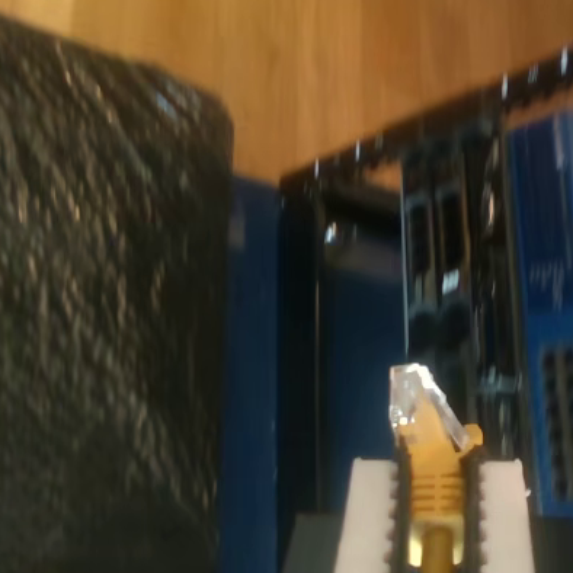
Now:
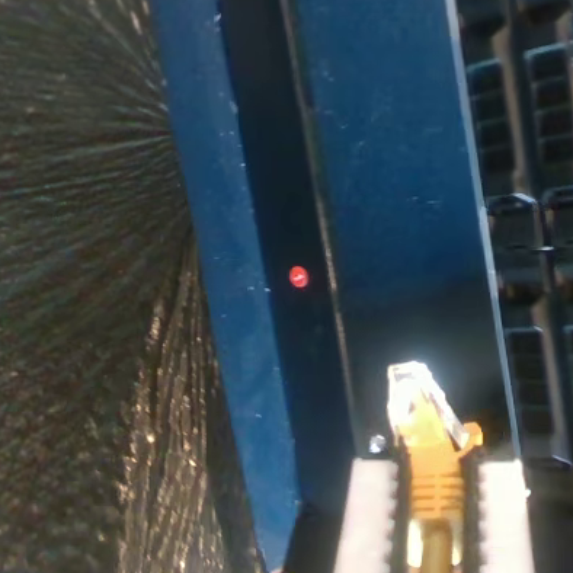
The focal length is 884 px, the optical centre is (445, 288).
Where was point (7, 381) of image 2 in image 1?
out of view
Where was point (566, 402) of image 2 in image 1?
out of view
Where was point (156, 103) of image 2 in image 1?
[205, 557]
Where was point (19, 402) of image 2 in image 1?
out of view
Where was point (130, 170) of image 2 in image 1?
out of view
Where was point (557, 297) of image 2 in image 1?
out of view
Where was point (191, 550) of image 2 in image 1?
out of view
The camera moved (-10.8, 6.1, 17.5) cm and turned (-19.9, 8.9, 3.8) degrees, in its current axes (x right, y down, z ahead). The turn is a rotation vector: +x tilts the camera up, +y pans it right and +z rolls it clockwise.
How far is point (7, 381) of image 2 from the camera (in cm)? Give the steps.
In image 1: out of view, so can't triangulate
Depth by eye: about 29.4 cm
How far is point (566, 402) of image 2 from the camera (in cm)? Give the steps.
In image 1: out of view, so can't triangulate
Depth by eye: about 36.6 cm
